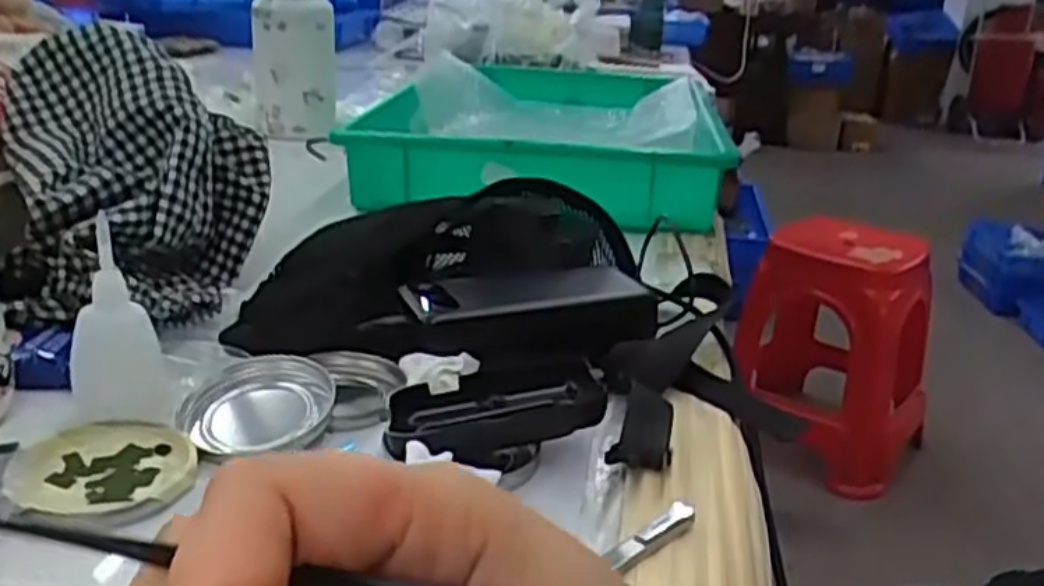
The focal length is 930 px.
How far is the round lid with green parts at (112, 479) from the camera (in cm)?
43.6
